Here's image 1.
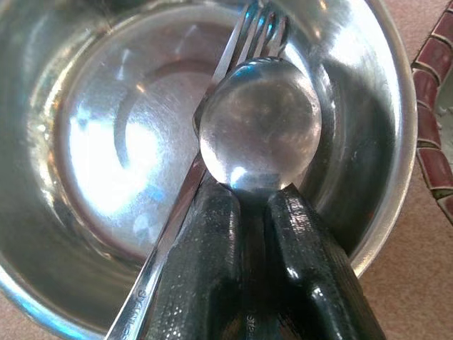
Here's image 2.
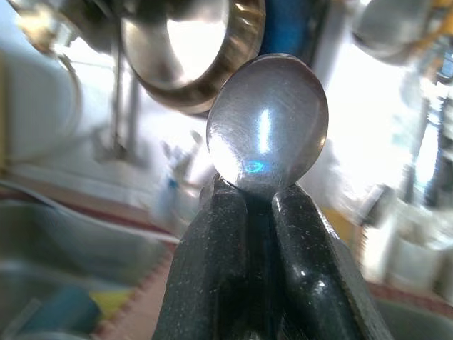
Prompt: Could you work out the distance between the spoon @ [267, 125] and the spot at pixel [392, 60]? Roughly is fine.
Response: 47cm

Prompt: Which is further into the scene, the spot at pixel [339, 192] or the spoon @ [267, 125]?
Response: It's the spot at pixel [339, 192].

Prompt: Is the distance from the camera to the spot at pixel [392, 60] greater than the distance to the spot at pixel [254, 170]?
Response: yes

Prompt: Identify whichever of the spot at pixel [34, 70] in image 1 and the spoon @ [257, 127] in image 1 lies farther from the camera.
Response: The spot at pixel [34, 70] in image 1 is deeper.

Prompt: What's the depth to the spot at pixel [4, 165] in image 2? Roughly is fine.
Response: Close to 65cm.

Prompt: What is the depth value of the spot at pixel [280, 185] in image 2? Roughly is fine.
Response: About 8cm.

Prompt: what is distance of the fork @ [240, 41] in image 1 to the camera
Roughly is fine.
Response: Around 13cm.

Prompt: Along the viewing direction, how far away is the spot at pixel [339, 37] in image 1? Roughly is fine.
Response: Close to 11cm.

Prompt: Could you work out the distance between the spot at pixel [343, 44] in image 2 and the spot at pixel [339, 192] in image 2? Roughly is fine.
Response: ~24cm

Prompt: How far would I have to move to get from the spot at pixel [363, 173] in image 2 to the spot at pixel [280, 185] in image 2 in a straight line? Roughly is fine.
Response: I'd say 37cm.

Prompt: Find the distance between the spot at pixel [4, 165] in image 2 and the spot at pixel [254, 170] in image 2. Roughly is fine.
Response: About 77cm, straight-line.

